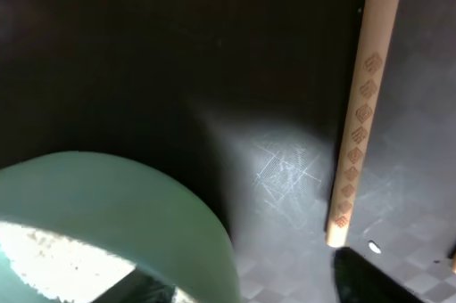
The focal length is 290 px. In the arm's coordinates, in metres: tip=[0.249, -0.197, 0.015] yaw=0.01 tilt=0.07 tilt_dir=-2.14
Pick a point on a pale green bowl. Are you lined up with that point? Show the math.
Pale green bowl: at (98, 196)
Going straight down, the gripper lands at: (249, 263)
Offset right in the image ~ -0.036 m
Offset up in the image ~ 0.034 m
Image right, in the arm's axes = (cos(yaw), sin(yaw)) = (cos(0.01), sin(0.01)) = (1.000, 0.010)
Image up, in the arm's axes = (-sin(yaw), cos(yaw)) = (-0.010, 1.000)
Move = offset right * image right + offset up * image up = -0.036 * (1.000, 0.010) + 0.034 * (-0.010, 1.000) = (-0.036, 0.034) m
New position = tip + move = (0.249, -0.197) + (-0.036, 0.034) = (0.213, -0.163) m
Length of the move = sqrt((-0.036)**2 + 0.034**2) = 0.050 m
Lined up (within 0.02 m)? 0.050 >= 0.02, so no
